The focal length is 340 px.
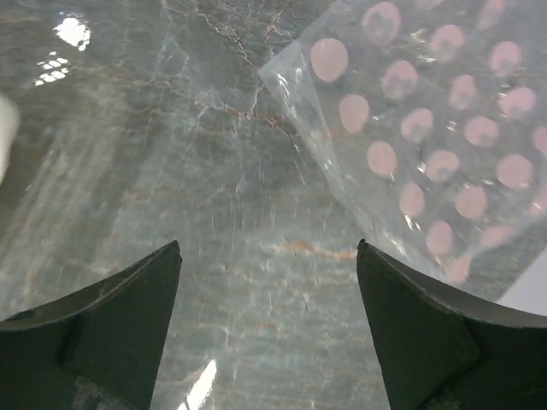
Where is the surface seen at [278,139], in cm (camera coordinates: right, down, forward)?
(0.5, -5.0, 25.5)

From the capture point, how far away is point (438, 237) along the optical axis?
311 mm

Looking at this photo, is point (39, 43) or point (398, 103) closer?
point (39, 43)

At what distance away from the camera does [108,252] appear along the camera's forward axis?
0.869 feet

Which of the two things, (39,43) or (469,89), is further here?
(469,89)

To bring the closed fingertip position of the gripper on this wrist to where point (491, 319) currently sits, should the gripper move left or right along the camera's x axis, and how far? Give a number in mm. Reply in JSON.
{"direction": "right", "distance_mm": 47}

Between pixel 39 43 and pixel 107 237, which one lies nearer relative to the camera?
pixel 39 43

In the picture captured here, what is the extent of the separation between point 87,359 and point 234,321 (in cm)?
24.4

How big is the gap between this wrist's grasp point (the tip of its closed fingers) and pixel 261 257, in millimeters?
142

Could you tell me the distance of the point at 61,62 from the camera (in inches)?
8.44

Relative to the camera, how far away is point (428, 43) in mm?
247

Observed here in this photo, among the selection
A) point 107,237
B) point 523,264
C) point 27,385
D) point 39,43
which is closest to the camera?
point 27,385

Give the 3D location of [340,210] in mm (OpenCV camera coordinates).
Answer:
(58, 4, 285)

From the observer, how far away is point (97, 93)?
0.735ft

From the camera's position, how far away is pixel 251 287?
0.298 meters

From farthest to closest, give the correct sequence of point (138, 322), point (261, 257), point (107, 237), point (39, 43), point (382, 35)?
1. point (261, 257)
2. point (107, 237)
3. point (382, 35)
4. point (39, 43)
5. point (138, 322)

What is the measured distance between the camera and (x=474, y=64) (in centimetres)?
25.8

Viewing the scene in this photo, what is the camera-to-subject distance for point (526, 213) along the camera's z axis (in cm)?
31.8

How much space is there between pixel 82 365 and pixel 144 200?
0.194 meters

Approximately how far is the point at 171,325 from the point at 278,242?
4.86 inches

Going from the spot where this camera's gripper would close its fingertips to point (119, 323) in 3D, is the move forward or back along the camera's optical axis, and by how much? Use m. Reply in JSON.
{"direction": "back", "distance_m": 0.058}

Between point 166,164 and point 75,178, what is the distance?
65 mm

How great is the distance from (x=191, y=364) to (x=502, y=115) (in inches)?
14.00

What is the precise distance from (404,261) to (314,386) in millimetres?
166

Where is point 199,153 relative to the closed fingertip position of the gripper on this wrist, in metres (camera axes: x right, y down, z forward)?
(-0.052, -0.060, 0.100)

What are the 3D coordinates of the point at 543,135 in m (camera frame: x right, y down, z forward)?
(0.238, -0.062, 0.290)

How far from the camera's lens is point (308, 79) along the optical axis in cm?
24.2
